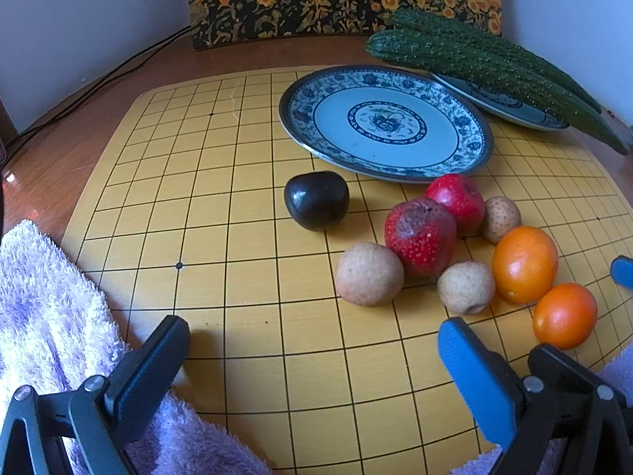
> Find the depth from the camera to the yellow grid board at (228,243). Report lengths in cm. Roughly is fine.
14 cm
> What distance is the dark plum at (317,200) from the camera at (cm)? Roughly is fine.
13 cm
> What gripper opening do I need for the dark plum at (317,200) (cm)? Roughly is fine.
3 cm
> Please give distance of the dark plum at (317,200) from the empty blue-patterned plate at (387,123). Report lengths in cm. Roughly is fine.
10 cm
